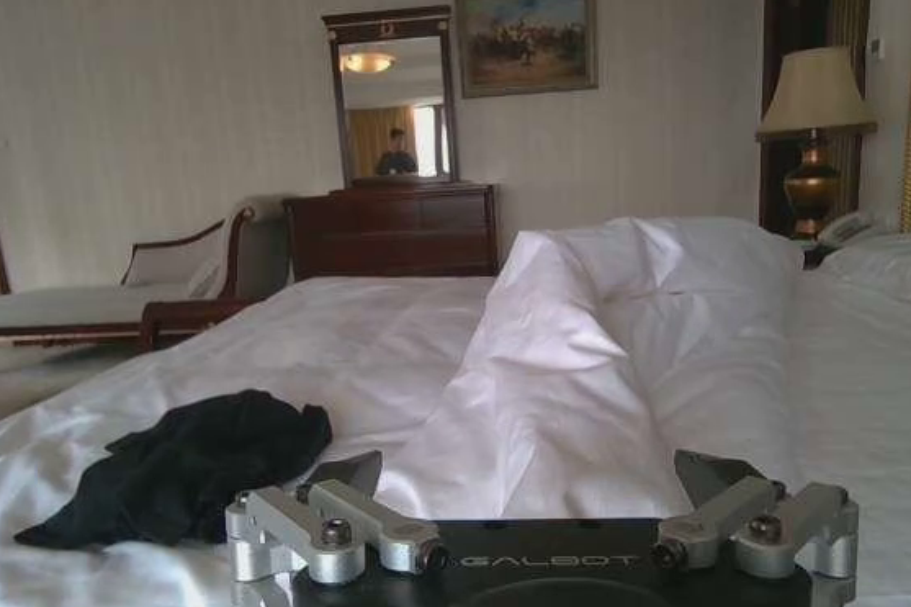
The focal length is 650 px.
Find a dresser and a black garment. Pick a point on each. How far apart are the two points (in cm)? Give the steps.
Dresser: at (414, 229), depth ≈ 350.0 cm
Black garment: at (167, 483), depth ≈ 61.5 cm
Offset in the image plane ≈ 64.7 cm
Depth offset = 350.0 - 61.5 = 288.5 cm
Straight-line distance = sqrt(offset in the image plane^2 + depth offset^2) = sqrt(64.7^2 + 288.5^2) = 295.7 cm
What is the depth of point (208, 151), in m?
3.941
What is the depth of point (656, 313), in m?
0.754
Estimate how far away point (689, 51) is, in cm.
366.0
